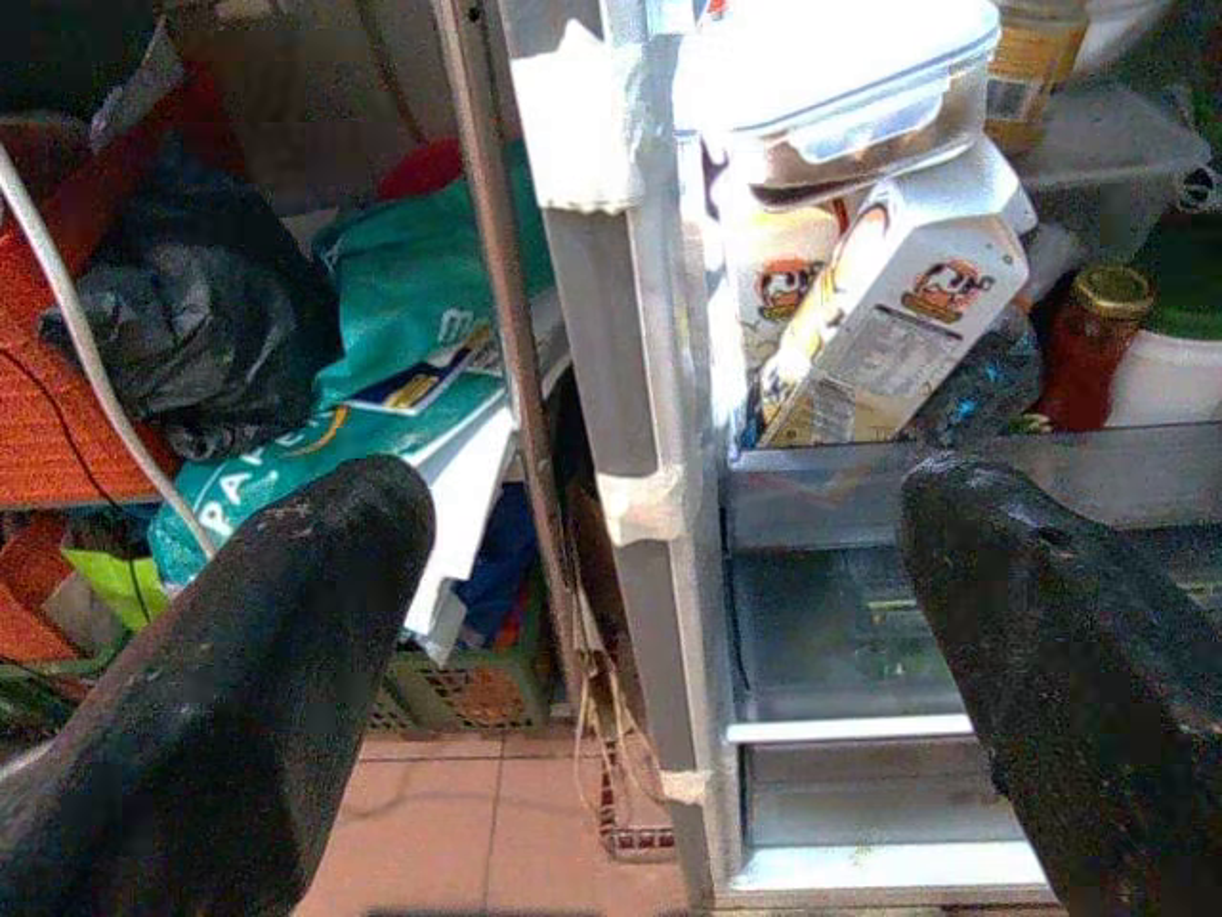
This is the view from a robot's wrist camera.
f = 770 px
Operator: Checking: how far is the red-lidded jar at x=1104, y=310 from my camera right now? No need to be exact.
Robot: 39 cm
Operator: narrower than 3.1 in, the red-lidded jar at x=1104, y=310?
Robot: Yes
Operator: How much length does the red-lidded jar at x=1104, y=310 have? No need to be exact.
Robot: 10 cm
